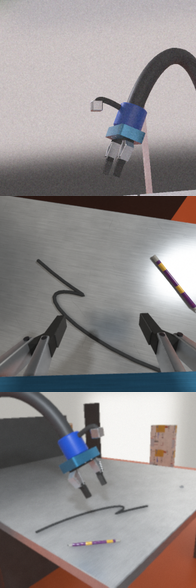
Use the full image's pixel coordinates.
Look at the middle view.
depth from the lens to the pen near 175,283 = 22.0 centimetres
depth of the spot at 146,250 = 23.9 centimetres
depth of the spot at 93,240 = 25.2 centimetres
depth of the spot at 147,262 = 23.6 centimetres
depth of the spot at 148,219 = 24.4 centimetres
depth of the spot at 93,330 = 23.5 centimetres
